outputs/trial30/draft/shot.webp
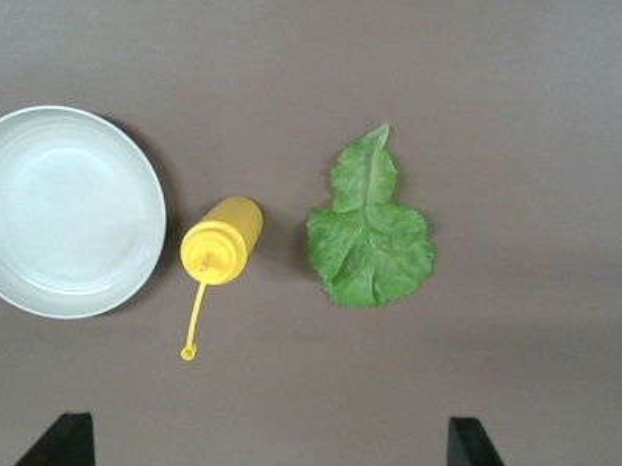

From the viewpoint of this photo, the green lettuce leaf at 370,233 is 21.8 in away.
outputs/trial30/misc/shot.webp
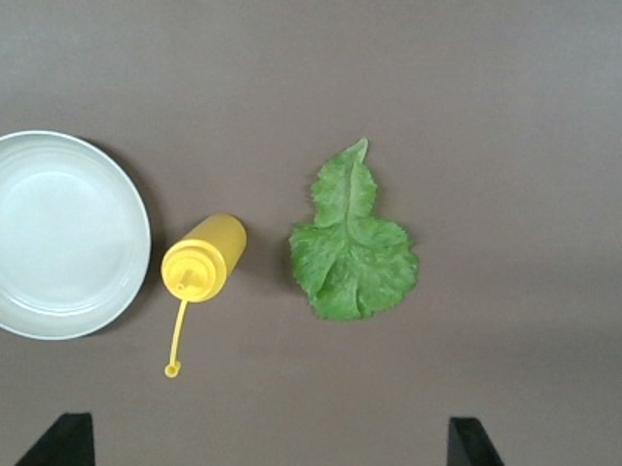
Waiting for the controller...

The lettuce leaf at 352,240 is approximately 3.8 in in width.
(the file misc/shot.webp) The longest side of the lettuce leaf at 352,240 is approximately 5.5 in.
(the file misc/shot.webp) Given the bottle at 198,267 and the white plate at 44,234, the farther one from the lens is the white plate.
